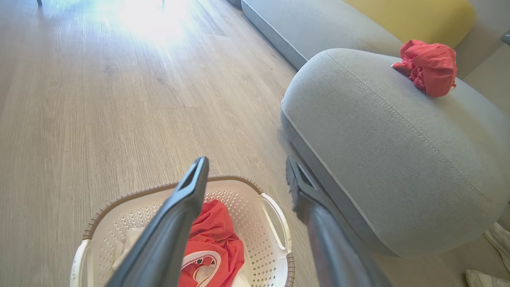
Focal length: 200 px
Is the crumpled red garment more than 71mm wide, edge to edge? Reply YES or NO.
YES.
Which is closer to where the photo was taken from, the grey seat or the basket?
The basket.
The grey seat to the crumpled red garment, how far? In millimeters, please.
221mm.
